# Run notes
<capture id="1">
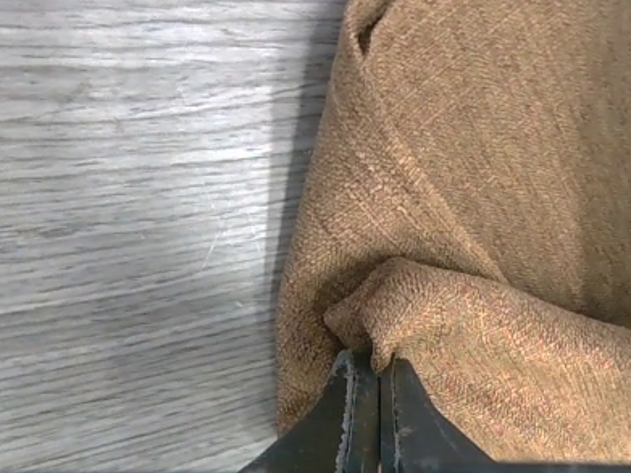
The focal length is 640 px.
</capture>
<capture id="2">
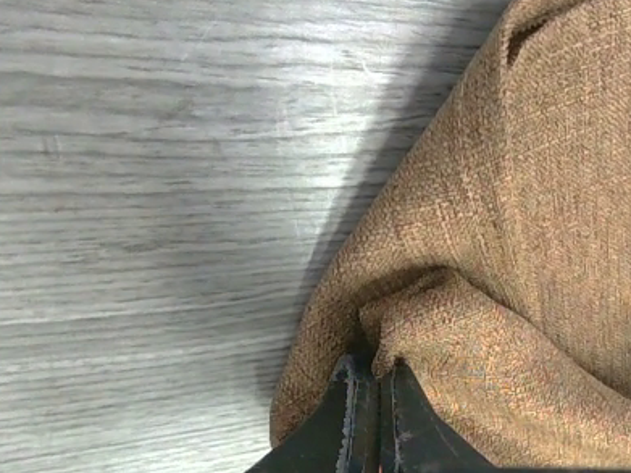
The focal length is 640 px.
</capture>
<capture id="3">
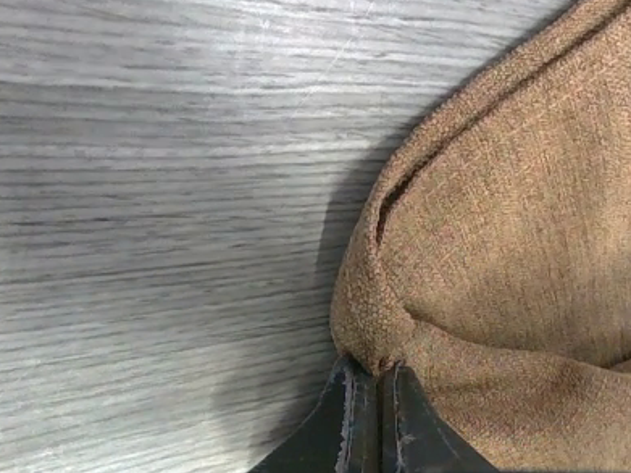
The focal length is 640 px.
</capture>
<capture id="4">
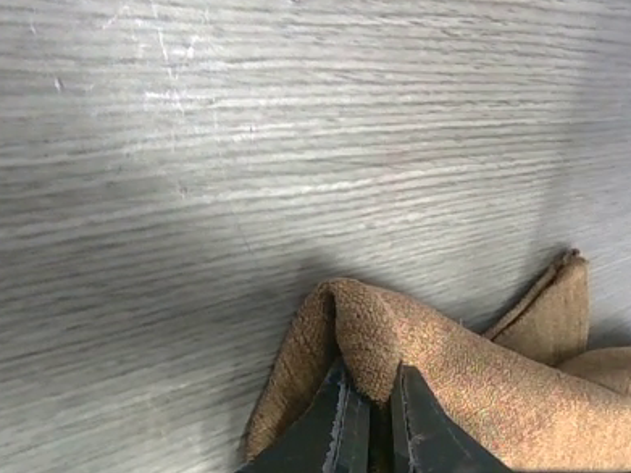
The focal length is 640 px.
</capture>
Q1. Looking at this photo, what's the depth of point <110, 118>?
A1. 10.1 centimetres

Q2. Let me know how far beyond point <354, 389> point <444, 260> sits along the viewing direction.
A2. 4.7 centimetres

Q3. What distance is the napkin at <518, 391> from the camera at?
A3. 16.9 centimetres

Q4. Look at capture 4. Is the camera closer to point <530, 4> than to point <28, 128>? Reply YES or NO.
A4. NO

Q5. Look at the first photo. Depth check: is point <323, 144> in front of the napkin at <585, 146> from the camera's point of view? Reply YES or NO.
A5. YES

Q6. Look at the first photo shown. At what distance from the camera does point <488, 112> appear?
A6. 17.0 centimetres

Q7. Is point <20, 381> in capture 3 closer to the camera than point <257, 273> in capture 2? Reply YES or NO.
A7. YES

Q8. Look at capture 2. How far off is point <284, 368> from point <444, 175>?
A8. 5.7 centimetres

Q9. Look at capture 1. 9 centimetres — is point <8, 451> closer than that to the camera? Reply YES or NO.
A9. NO

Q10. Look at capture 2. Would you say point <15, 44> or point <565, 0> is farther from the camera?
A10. Point <565, 0>

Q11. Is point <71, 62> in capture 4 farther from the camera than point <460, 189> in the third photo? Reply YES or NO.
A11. NO

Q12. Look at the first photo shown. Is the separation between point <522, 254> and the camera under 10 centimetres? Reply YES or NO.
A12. NO

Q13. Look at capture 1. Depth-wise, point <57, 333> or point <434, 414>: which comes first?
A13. Point <434, 414>

